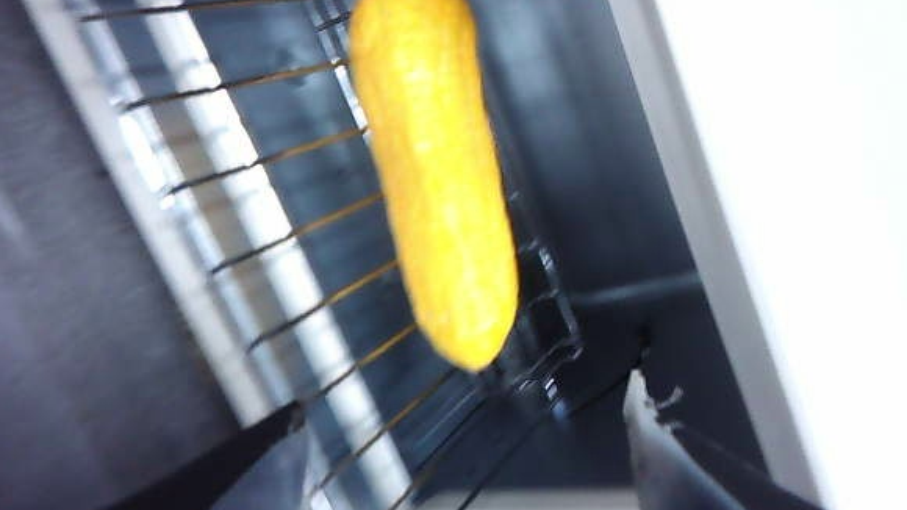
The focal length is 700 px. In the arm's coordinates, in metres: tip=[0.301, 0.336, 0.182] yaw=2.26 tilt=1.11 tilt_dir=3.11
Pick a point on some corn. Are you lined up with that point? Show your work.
Corn: pixel (430, 160)
Where the gripper would land if lowered vertically: (36, 493)
Gap right in the picture ≈ 0.045 m
Gap up in the picture ≈ 0.099 m
Picture right, in the arm's axes = (cos(yaw), sin(yaw)) = (cos(2.26), sin(2.26)) = (-0.636, 0.772)
Picture up, in the arm's axes = (-sin(yaw), cos(yaw)) = (-0.772, -0.636)
Move = gap right × picture right + gap up × picture up = 0.045 × (-0.636, 0.772) + 0.099 × (-0.772, -0.636) = (-0.105, -0.028) m
Goal = tip + move = (0.301, 0.336) + (-0.105, -0.028) = (0.196, 0.308) m
Length of the move = √((-0.105)² + (-0.028)²) = 0.109 m
Lined up (within 0.02 m)? 0.109 ≥ 0.02, so no
